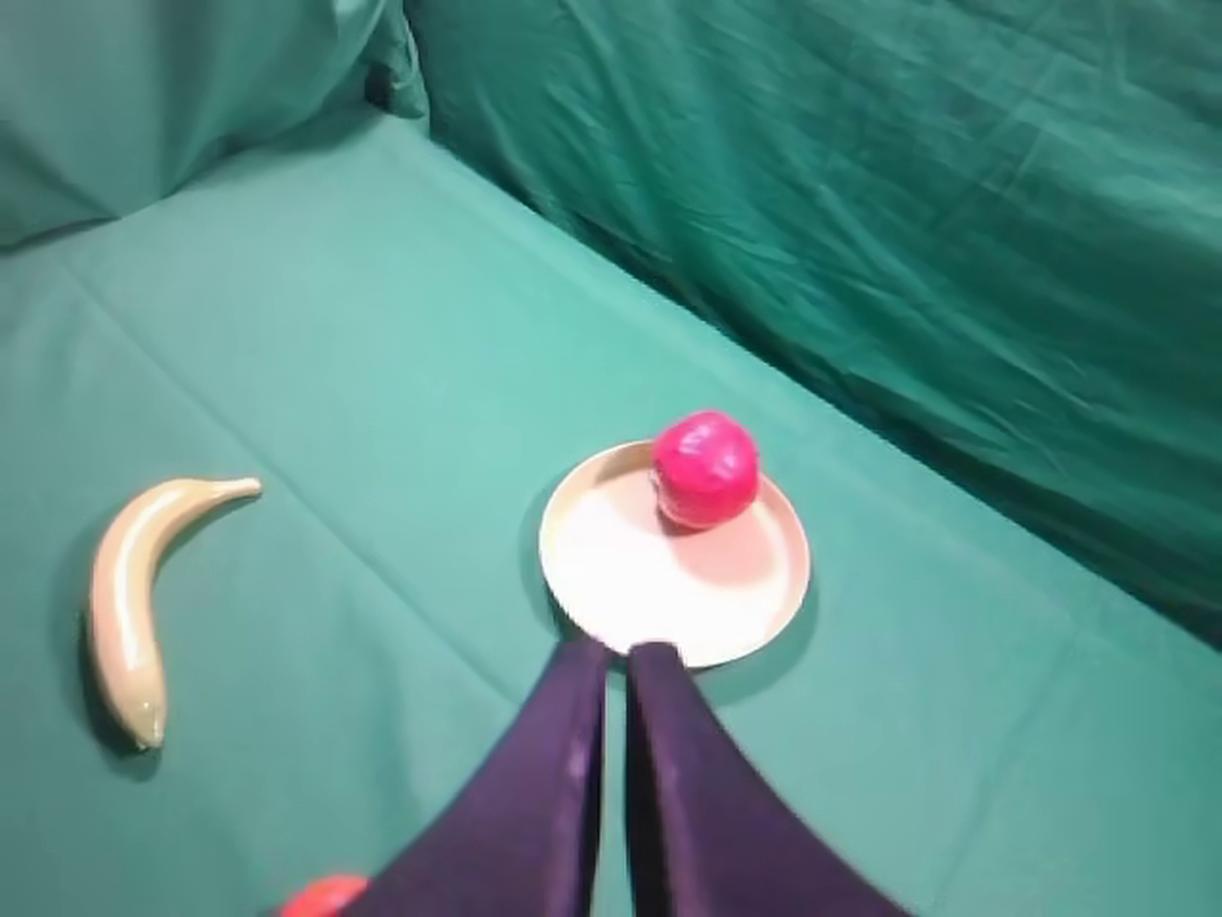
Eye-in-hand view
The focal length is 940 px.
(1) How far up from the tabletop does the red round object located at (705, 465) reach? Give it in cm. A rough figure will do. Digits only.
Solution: 8
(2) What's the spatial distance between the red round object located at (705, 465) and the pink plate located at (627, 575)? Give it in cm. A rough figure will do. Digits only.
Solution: 10
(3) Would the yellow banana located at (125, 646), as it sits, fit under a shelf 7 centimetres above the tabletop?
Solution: Yes.
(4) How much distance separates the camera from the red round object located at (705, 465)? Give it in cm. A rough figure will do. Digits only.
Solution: 62
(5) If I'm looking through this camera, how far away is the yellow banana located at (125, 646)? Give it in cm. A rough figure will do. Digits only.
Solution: 56
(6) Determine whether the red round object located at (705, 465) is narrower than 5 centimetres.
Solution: No.
